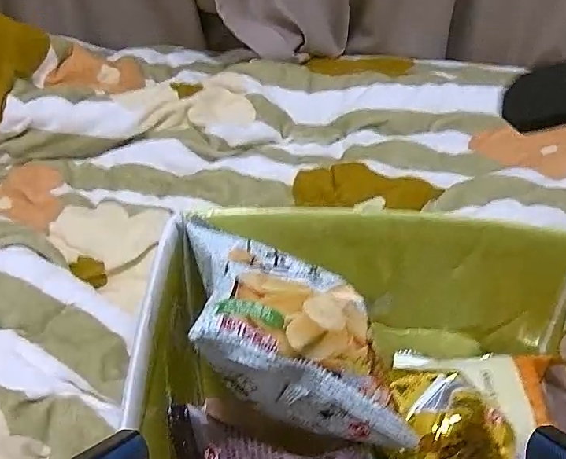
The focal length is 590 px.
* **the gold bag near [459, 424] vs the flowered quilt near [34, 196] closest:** The gold bag.
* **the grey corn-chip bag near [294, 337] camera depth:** 228 millimeters.
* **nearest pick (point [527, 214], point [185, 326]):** Point [185, 326].
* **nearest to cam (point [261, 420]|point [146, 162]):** Point [261, 420].
